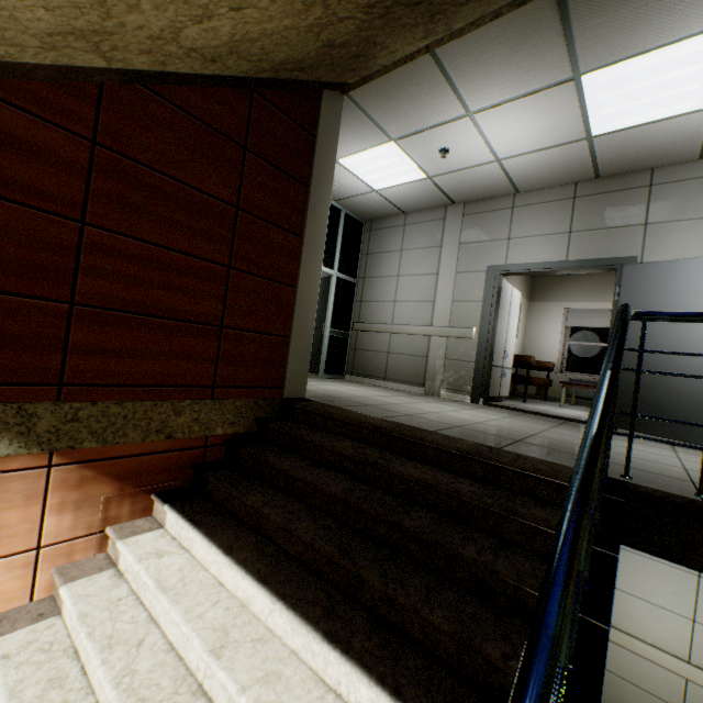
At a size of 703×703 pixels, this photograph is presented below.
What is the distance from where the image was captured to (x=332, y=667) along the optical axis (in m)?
1.47

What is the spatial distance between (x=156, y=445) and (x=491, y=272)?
505 cm

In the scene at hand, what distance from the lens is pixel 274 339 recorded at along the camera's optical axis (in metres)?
3.35

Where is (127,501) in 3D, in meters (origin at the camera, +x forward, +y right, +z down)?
(2.50, -1.59, 1.07)

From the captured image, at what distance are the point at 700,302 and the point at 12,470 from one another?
6.09m

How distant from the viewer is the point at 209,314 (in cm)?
283

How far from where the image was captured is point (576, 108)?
11.7 ft

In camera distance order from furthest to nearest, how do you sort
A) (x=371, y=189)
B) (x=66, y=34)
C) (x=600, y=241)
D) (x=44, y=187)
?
1. (x=371, y=189)
2. (x=600, y=241)
3. (x=44, y=187)
4. (x=66, y=34)

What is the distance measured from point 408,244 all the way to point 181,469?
17.6ft

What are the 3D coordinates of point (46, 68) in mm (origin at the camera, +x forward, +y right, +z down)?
(1850, -1604, -1488)

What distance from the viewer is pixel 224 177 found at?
2.82 meters

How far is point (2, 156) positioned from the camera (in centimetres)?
187

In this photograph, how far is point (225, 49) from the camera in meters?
2.16

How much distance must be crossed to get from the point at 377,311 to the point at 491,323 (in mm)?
2218

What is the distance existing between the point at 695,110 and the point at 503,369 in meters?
4.04

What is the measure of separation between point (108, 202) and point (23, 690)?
8.52ft

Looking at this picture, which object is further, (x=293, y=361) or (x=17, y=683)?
(x=293, y=361)

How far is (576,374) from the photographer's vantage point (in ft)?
29.7

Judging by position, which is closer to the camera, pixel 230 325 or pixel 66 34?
pixel 66 34

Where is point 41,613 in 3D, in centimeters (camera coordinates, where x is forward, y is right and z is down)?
(206, -182, 153)

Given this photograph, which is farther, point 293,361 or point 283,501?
point 293,361

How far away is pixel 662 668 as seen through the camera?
3.94 m

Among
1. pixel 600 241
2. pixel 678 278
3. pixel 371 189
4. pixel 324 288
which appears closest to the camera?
pixel 678 278
